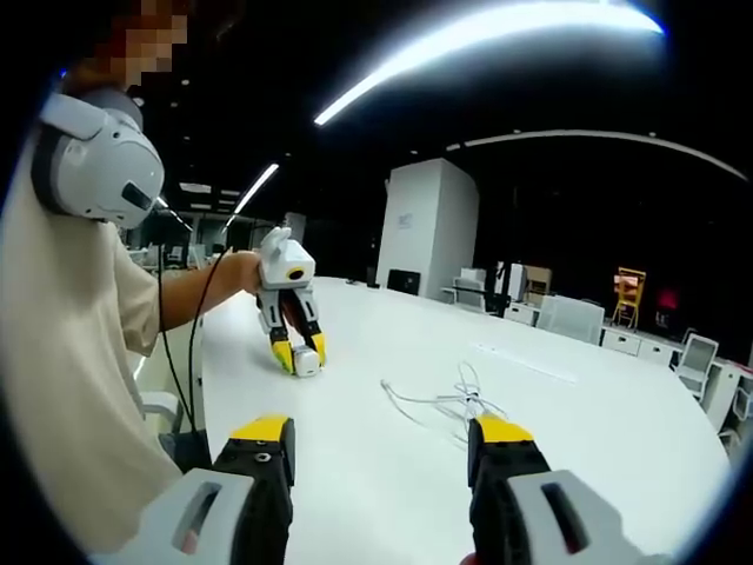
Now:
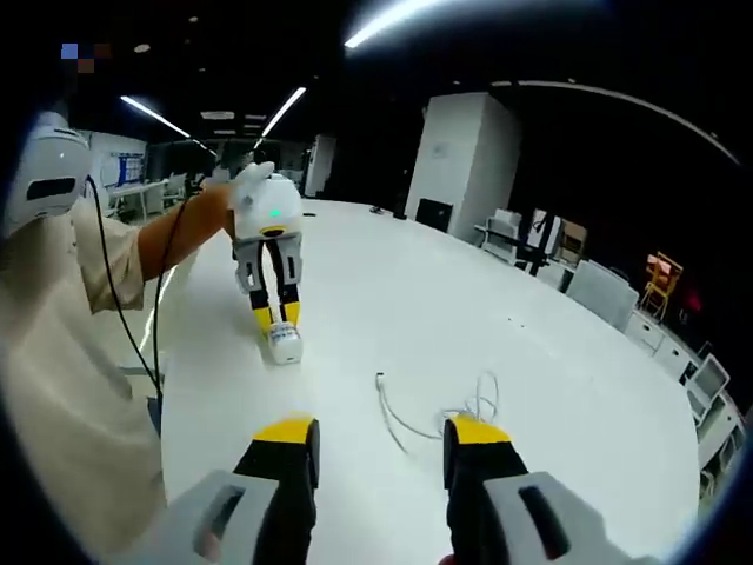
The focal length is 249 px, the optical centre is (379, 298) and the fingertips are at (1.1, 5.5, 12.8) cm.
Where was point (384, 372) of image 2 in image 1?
[387, 378]
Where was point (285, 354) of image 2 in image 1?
[306, 368]
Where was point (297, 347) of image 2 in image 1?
[315, 361]
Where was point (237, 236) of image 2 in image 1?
[265, 281]
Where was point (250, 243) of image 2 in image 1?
[273, 290]
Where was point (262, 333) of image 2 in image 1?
[282, 363]
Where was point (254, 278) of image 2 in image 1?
[276, 317]
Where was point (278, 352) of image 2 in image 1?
[300, 366]
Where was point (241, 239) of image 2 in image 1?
[270, 284]
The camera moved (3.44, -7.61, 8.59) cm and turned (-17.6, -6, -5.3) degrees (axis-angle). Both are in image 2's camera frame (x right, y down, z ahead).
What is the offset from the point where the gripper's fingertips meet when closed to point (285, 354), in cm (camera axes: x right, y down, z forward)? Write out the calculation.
In image 1: (306, 368)
Lens distortion: small
With the camera's turn undone = (306, 368) rotated by (17.6, 6, 5.3) degrees = (333, 284)
Parallax in y = 284 - 354 = -70 px
Pixels from centre = 284 - 298 = -14 px
Depth = (focal length * move down - pixels from centre * move ahead) / parallax = (249 * (-7.61) - (-14) * 8.59) / (-70) = (-1894.89 - (-120.26)) / (-70) = -1774.63 / (-70) = 25.4 cm
Right of the camera: about -10.2 cm
Down from the camera: about 6.1 cm
From the fingertips = (right, down, depth) - fingertips = (-10.2, 6.1, 25.4) - (1.1, 5.5, 12.8) = (-11.3, 0.6, 12.6) cm
Would closing now pinch that exact spot? no
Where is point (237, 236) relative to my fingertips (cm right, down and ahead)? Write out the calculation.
In image 1: (265, 281)
Lens distortion: too large to triangulate
Estimated depth: about 22.7 cm
Right of the camera: about -15.0 cm
Down from the camera: about -6.6 cm
From the fingertips = (right, down, depth) - fingertips = (-15.0, -6.6, 22.7) - (1.1, 5.5, 12.8) = (-16.1, -12.1, 9.9) cm
Would closing now pinch that exact spot? no
